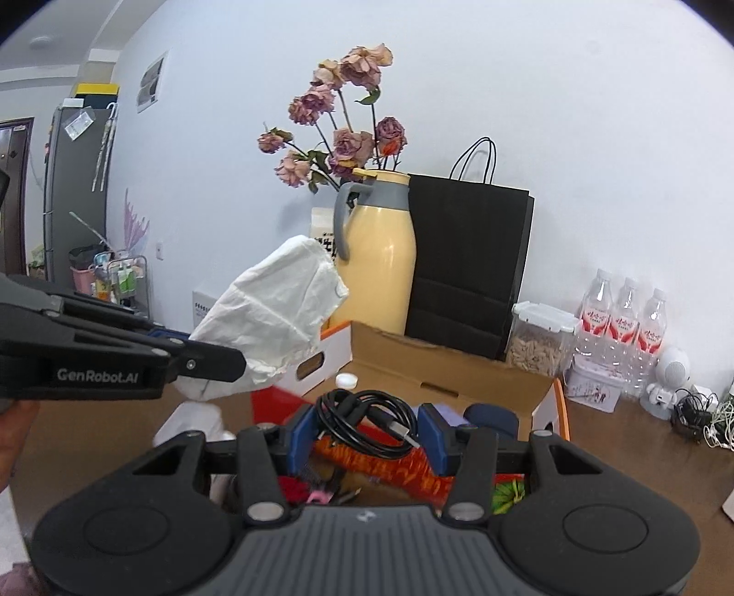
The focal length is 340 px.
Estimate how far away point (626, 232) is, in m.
0.50
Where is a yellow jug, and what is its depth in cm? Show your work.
Position in the image: (375, 243)
Endpoints: (336, 249), (415, 252)
Apparent span = sqrt((415 - 336)^2 + (252 - 249)^2) = 79 px
Actual span ≈ 13.2 cm
Depth = focal length * actual span / apparent span = 340 * 13.2 / 79 = 56.8 cm
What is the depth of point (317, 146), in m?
0.83
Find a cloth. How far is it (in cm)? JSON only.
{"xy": [271, 313], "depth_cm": 18.0}
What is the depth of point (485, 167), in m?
0.62
